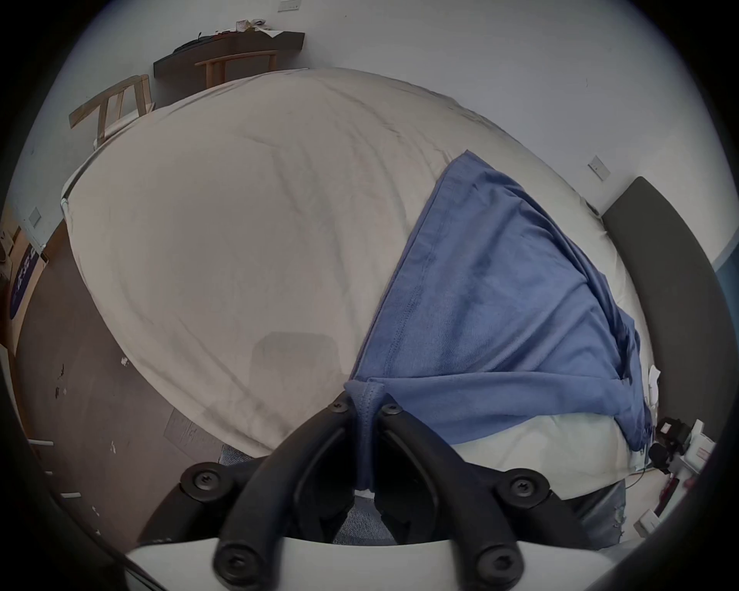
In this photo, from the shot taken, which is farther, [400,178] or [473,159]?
[473,159]

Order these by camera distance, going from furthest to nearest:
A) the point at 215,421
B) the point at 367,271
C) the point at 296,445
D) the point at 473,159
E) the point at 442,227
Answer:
the point at 473,159 → the point at 442,227 → the point at 367,271 → the point at 215,421 → the point at 296,445

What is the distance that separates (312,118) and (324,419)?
0.392m

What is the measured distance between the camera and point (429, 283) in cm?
17.6

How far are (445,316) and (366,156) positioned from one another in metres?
0.205

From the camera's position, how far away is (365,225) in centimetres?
17.5

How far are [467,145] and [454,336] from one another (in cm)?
46.0

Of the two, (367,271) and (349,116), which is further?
(349,116)

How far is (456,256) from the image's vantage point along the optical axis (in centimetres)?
19.7

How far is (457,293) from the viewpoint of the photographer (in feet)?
0.576

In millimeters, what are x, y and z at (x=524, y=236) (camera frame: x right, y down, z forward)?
(215, -83, 248)

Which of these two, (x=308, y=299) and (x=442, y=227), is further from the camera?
(x=442, y=227)

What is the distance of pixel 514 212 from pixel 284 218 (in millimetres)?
304

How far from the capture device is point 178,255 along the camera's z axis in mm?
124

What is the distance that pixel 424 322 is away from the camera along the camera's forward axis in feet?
0.521

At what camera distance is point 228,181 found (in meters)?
0.166

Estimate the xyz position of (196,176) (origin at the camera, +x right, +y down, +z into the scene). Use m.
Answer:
(-0.184, -0.127, 0.160)

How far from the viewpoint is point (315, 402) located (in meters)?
0.118

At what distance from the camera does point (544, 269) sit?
8.98 inches

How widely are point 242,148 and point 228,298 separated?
0.204m

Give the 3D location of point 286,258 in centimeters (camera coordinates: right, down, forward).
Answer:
(-5.8, -2.7, 14.4)

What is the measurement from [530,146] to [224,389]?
5.306ft

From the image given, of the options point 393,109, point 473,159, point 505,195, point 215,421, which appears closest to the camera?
point 215,421
